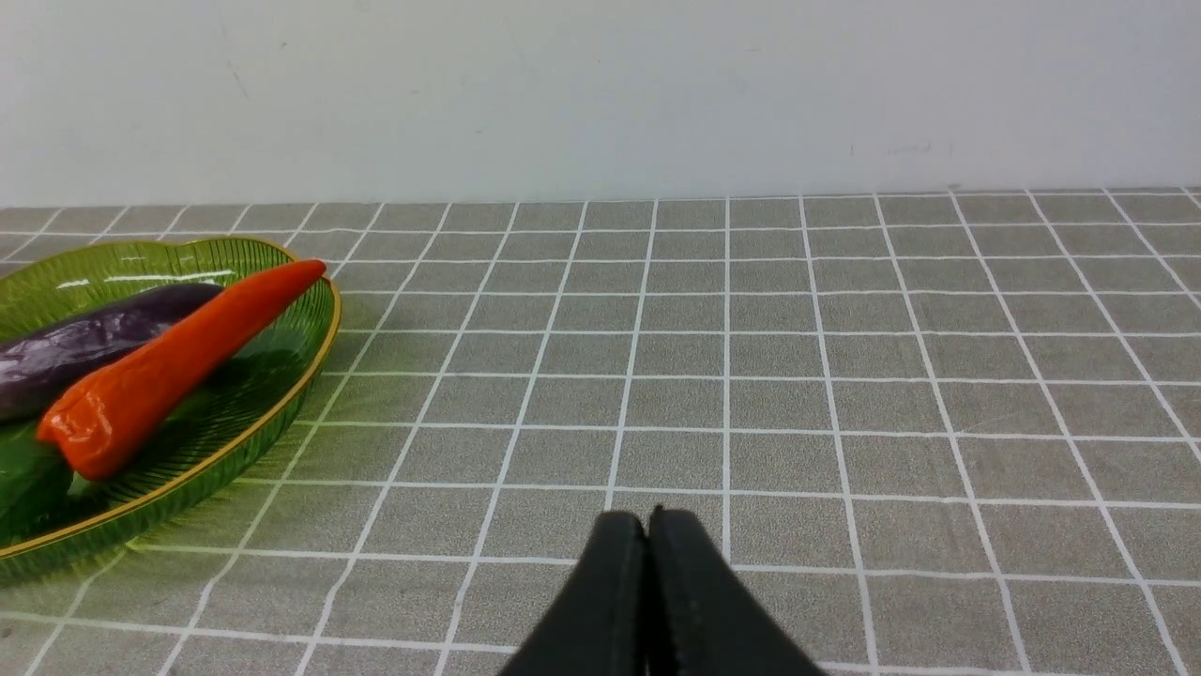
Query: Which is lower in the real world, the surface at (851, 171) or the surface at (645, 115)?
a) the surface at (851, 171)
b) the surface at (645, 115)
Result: a
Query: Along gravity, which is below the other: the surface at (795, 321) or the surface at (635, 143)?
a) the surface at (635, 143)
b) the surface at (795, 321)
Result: b
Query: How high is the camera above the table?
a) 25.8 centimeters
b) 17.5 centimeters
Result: a
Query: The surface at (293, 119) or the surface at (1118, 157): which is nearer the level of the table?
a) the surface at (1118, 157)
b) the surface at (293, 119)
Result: a
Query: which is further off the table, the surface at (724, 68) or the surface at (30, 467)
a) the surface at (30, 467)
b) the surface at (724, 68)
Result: b
